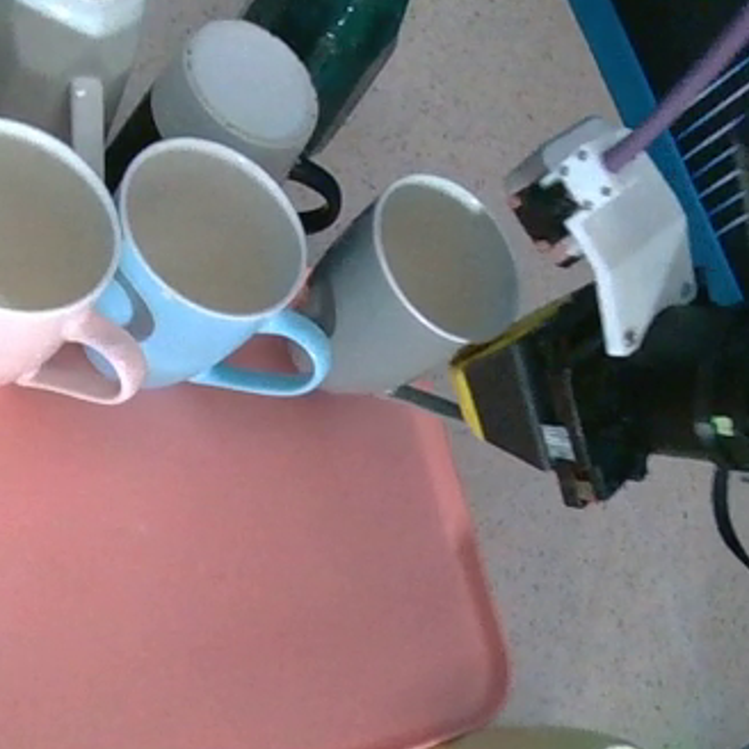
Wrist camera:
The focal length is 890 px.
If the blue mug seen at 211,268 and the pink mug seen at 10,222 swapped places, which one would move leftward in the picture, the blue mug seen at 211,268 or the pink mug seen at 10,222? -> the blue mug
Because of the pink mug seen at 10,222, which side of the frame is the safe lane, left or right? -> right
